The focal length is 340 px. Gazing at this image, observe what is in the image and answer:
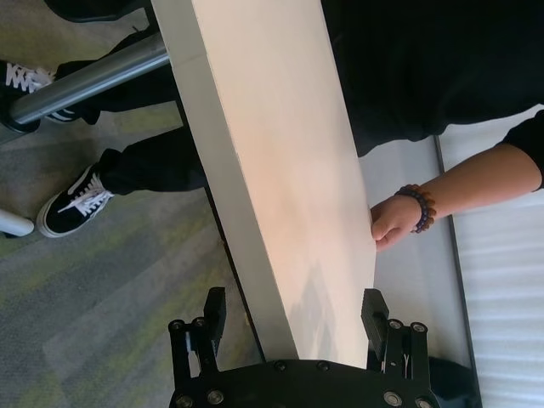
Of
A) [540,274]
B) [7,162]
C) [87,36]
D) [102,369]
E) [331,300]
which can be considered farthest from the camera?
[540,274]

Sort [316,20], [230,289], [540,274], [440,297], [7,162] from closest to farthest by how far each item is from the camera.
1. [316,20]
2. [7,162]
3. [540,274]
4. [440,297]
5. [230,289]

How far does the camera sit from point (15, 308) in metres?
0.752

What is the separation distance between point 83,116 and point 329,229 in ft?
2.763

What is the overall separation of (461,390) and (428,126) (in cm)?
126.4

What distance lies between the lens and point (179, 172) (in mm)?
810

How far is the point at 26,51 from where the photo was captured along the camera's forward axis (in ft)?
2.910

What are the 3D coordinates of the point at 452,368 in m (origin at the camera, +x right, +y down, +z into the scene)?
(0.751, 0.676, 1.381)

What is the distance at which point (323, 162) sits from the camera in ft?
0.889

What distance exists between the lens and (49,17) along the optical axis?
3.178 ft

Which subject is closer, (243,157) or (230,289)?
(243,157)

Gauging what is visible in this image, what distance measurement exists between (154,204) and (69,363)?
0.575m

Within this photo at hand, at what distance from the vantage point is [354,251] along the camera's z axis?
327mm

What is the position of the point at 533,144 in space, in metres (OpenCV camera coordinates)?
(0.415, -0.099, 0.527)

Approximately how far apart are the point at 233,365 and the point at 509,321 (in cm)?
117.1

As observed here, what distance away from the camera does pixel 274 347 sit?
14.9 cm

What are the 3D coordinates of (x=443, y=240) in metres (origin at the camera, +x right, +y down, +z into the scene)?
(0.684, 0.136, 1.331)

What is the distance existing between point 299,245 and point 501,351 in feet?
5.270

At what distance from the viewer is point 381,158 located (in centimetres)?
131.2

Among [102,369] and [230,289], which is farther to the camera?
[230,289]

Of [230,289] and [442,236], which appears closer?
[442,236]

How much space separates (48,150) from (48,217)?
0.197 meters

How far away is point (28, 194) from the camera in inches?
32.46
